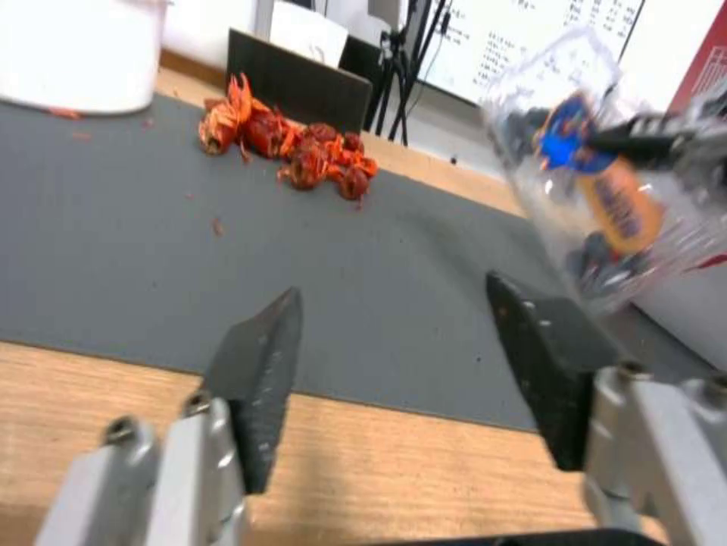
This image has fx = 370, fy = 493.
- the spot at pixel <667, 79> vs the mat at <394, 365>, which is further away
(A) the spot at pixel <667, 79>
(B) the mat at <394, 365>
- A
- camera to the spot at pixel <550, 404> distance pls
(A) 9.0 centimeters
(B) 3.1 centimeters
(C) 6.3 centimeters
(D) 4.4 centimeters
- A
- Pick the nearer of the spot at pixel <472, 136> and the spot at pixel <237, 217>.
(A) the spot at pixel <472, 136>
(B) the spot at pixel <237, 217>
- B
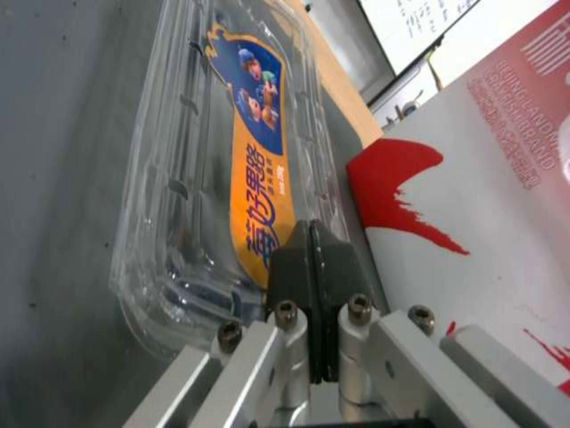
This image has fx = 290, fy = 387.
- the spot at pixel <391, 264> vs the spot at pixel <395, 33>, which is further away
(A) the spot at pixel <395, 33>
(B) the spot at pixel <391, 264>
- A
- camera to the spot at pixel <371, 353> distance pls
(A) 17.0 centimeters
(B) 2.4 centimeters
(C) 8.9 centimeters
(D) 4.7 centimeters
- C
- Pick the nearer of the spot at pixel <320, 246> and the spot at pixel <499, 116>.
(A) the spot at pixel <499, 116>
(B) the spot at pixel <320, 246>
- B
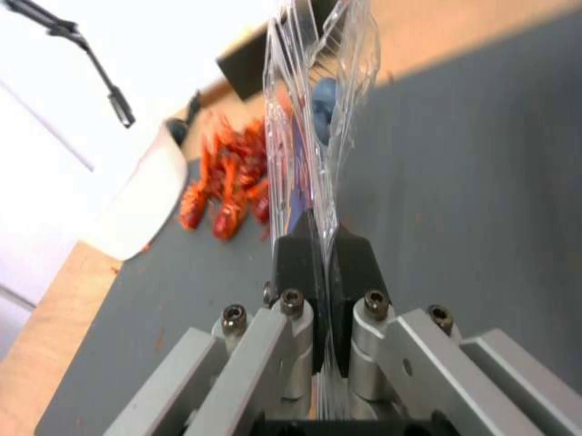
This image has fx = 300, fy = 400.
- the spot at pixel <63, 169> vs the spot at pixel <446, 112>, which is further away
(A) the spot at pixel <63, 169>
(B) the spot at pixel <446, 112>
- A
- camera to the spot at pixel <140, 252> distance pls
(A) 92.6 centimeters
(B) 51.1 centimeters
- B
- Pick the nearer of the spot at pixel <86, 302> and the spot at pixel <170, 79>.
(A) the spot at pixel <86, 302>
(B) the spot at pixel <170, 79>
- A
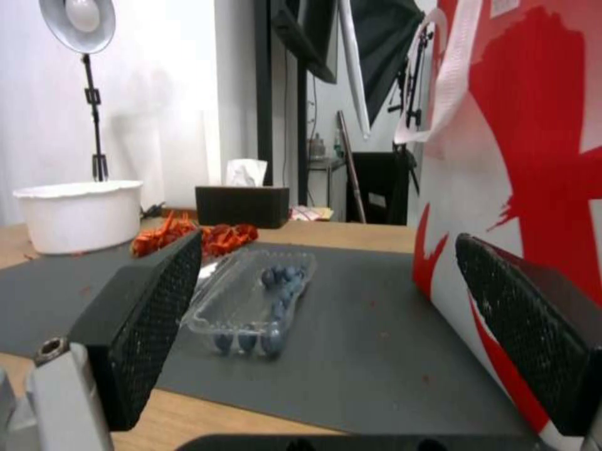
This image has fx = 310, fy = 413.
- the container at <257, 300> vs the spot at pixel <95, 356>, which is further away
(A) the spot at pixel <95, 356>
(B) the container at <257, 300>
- B
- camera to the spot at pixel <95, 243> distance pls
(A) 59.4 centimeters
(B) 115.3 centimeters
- A
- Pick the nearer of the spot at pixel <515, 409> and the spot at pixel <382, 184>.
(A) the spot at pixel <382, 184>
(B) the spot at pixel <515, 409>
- B
